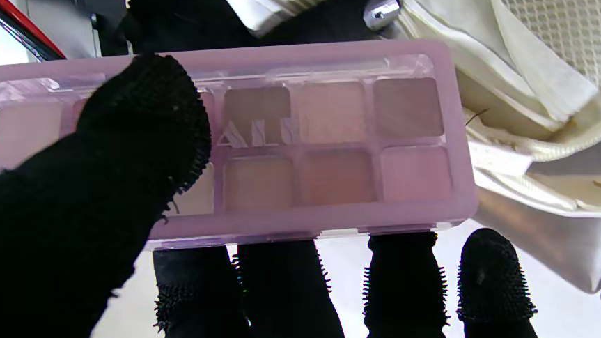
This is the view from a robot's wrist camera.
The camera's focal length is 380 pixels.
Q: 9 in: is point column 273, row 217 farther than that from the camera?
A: Nope.
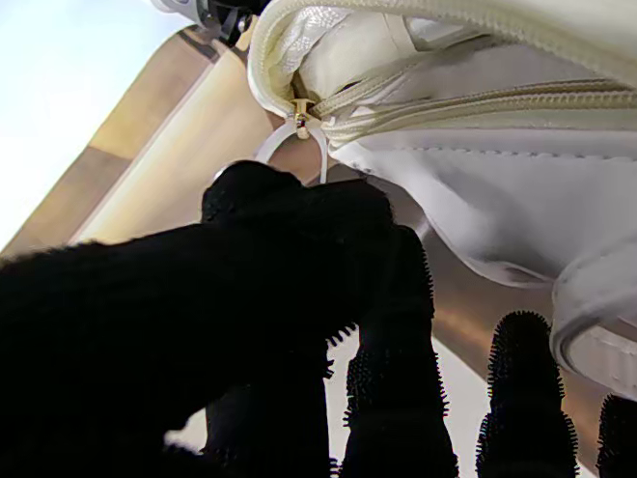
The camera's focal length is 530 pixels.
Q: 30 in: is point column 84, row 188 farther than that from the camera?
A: Yep.
